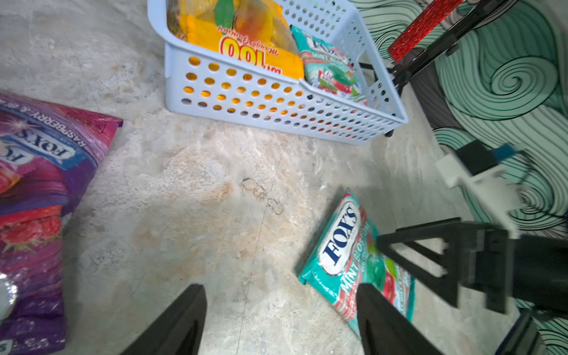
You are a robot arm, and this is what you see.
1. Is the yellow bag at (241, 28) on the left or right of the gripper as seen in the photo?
Should be left.
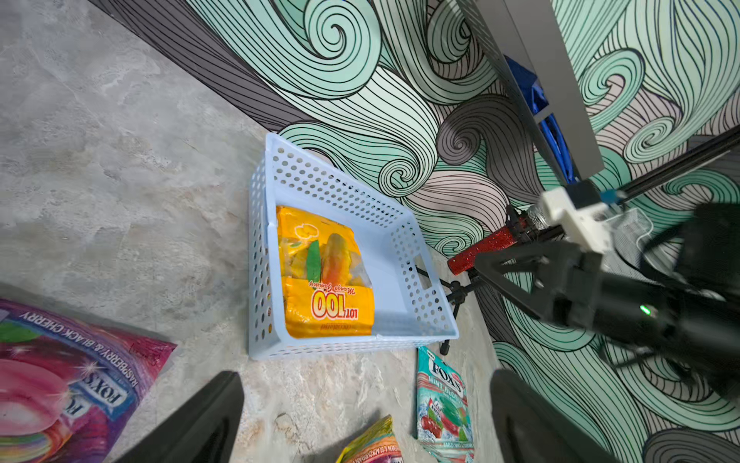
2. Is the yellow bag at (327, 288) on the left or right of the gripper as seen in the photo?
Should be left.
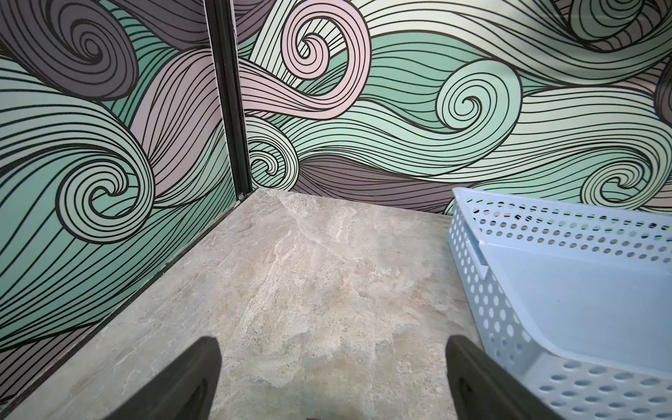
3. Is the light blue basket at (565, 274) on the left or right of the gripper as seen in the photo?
Should be right.
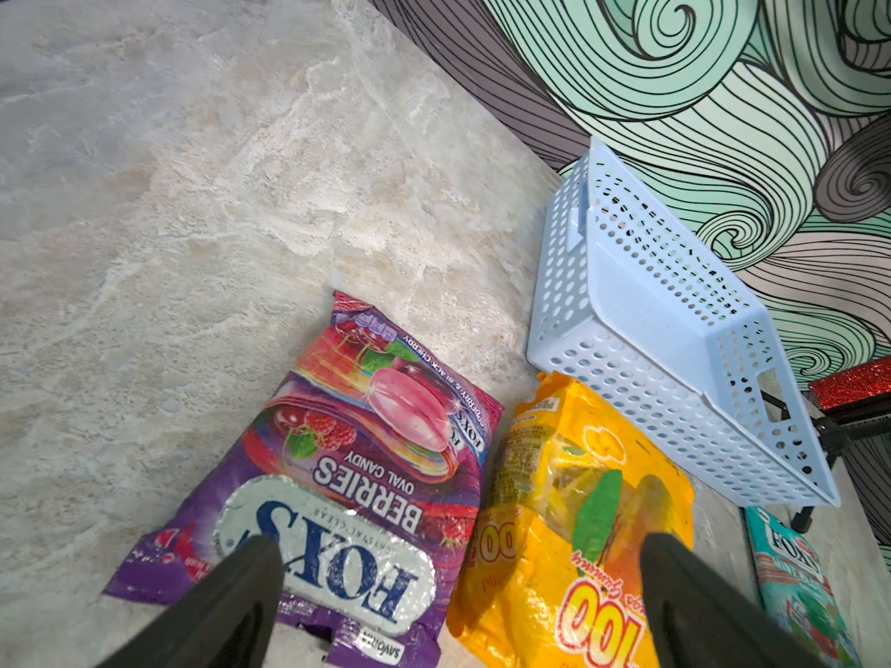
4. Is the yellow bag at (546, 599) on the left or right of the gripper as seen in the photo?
Should be right.
